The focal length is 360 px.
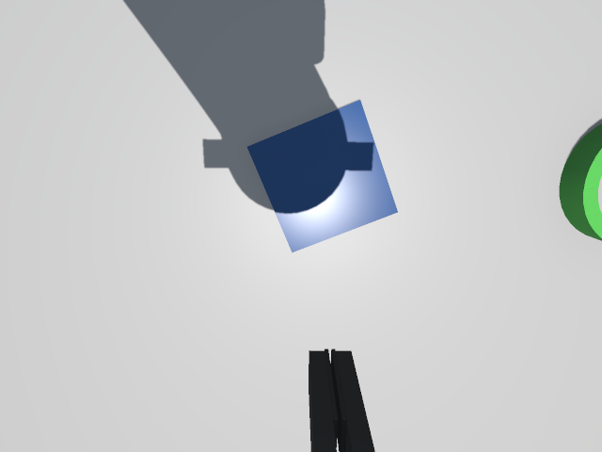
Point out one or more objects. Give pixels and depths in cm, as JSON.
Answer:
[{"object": "tile", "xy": [324, 177], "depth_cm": 26.9}]

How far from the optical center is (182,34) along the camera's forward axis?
24.6cm

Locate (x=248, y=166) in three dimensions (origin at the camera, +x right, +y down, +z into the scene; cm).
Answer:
(-3.9, -4.5, 26.9)

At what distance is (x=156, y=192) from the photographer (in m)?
0.273

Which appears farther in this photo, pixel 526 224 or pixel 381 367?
pixel 381 367

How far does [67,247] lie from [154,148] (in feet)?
0.354

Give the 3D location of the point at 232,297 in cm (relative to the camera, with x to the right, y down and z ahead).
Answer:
(-5.6, 5.8, 29.6)

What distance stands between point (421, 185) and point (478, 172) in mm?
43

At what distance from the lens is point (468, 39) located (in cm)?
24.9

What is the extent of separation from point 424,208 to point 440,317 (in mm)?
97

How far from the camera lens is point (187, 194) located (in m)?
0.274

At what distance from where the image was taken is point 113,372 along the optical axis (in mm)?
313

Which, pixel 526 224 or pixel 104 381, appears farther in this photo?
pixel 104 381

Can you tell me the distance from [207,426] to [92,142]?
0.261 m

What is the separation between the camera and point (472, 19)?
0.806ft

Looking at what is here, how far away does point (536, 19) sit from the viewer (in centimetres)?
24.6

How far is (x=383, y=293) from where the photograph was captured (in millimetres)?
297

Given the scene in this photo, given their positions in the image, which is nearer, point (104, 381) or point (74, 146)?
point (74, 146)
